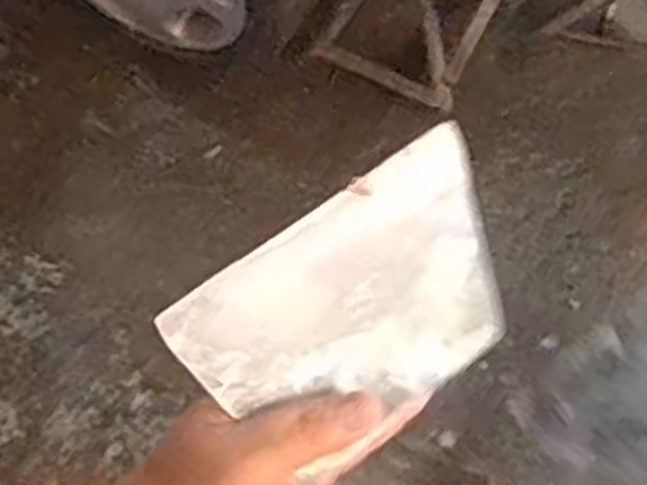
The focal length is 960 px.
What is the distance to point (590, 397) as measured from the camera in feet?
1.36

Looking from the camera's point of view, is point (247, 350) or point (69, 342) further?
point (69, 342)

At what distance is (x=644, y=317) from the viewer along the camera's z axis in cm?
42.6

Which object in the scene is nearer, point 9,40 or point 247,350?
point 247,350

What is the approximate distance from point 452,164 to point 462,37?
1368 millimetres

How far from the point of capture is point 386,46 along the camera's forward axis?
1675 millimetres

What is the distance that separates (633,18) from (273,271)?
1636 millimetres

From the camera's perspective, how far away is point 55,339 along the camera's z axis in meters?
1.59

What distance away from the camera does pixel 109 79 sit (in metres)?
1.73

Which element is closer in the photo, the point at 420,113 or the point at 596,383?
the point at 596,383

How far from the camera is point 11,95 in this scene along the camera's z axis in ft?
5.60

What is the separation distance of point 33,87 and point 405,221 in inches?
57.62

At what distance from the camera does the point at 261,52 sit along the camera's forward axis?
1.66 meters

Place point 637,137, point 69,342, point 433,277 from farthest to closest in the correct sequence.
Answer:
point 637,137 → point 69,342 → point 433,277

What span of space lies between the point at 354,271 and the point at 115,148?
1.45m

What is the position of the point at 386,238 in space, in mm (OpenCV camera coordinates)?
(25, -2, 386)

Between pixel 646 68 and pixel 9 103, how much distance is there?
3.817 ft

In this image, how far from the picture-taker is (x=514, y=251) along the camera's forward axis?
1.65m

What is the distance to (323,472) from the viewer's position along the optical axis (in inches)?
15.12

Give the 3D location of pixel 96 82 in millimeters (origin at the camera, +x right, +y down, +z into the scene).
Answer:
(-403, -284, 1729)

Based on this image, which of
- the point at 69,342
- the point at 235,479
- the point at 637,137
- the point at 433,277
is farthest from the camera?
the point at 637,137

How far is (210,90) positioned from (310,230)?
1.39 metres

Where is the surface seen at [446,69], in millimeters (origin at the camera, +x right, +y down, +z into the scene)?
(221, -311, 1715)
